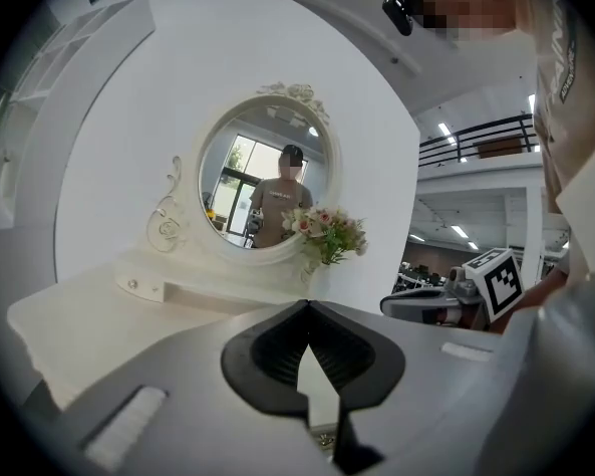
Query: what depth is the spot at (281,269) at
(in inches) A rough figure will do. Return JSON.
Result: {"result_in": 21}
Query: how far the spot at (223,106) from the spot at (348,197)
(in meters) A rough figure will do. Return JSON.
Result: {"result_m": 0.59}
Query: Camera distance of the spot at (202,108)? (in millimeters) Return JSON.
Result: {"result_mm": 366}
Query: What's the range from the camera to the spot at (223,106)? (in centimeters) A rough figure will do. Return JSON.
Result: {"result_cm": 38}
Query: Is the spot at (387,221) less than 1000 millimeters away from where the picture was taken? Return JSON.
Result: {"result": true}
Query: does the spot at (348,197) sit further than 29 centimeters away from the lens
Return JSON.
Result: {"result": true}
